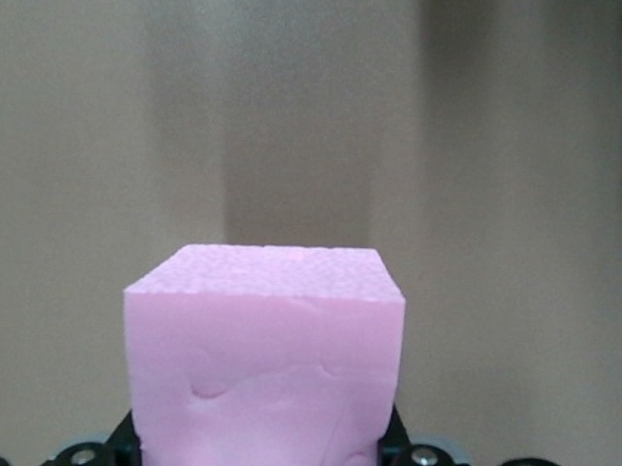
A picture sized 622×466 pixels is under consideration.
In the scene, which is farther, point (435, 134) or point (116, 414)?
point (116, 414)

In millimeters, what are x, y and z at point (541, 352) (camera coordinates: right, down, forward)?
(101, 52, 247)

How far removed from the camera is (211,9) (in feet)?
0.736

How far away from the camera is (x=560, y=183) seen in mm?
235

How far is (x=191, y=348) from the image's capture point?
11.9 cm

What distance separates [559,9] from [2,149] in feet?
0.783

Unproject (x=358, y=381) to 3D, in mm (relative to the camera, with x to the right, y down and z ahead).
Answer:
(10, 32, 121)

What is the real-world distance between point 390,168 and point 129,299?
5.63 inches

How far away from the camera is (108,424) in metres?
0.254

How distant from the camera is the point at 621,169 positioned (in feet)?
0.767

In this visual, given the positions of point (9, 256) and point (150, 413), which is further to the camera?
point (9, 256)

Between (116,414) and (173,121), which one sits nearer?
(173,121)

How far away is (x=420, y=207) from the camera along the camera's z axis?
23.7 centimetres

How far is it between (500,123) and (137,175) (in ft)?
0.503

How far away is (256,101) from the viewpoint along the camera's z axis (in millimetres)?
230

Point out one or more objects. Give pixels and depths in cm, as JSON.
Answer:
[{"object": "pink block", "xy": [264, 383], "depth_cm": 12.1}]

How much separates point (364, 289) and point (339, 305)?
1.2 cm

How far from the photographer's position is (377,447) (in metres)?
0.126
